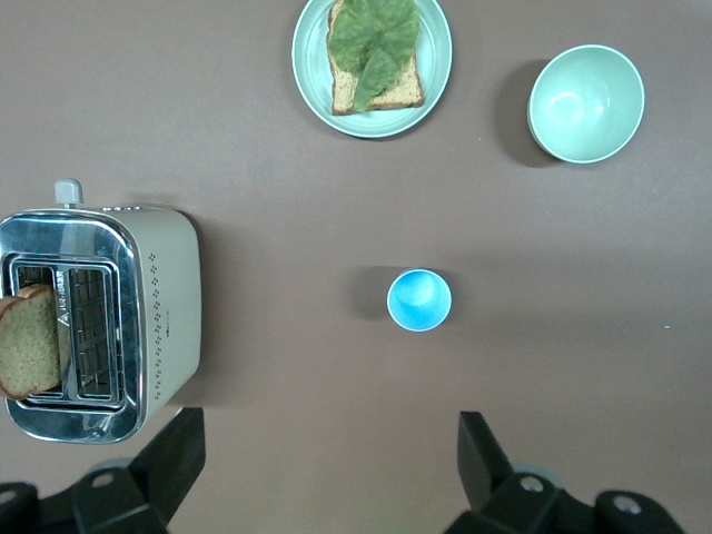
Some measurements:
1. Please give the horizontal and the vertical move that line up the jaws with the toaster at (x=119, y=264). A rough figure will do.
229 mm to the left and 47 mm up.
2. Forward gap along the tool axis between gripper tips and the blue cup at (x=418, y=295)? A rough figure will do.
433 mm.
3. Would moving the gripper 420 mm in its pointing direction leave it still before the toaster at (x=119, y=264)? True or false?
False.
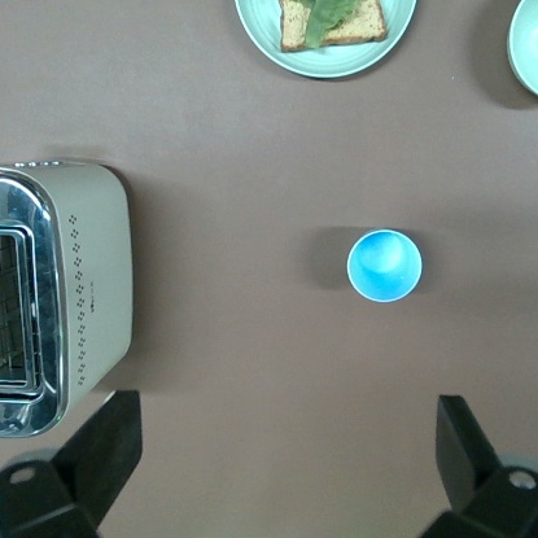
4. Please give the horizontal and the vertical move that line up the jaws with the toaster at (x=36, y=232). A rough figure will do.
235 mm to the left and 39 mm up.
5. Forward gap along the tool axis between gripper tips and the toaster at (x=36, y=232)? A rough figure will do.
269 mm.
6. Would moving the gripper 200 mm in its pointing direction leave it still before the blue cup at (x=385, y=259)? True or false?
True.
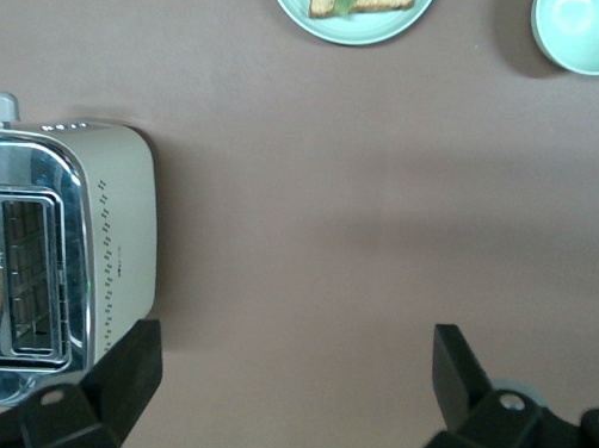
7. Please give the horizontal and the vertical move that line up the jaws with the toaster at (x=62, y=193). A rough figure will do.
212 mm to the left and 27 mm up.
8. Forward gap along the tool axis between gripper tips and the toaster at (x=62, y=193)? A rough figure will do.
223 mm.
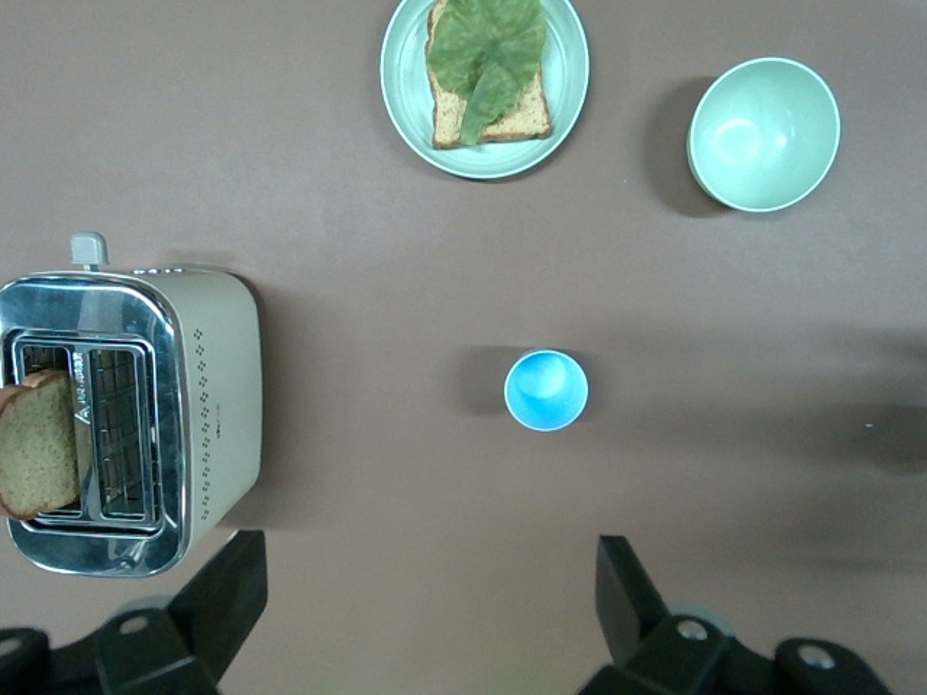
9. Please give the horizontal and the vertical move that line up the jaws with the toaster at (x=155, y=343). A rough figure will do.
229 mm to the left and 47 mm up.
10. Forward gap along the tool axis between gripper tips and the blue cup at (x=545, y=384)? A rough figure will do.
433 mm.
